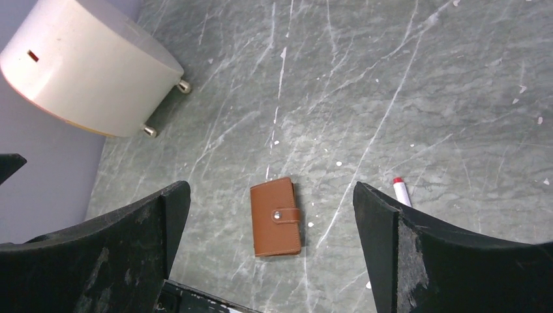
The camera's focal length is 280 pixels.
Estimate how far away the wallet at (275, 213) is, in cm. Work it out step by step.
Real span ~ 10.5 cm
Endpoints: (273, 180), (278, 255)
Span in pixels = sqrt((278 - 273)**2 + (255 - 180)**2) = 75 px
Depth = focal length * real span / span in pixels = 280 * 10.5 / 75 = 39.2 cm
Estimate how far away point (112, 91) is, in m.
0.472
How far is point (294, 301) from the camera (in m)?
0.387
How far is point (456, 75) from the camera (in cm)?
35.6
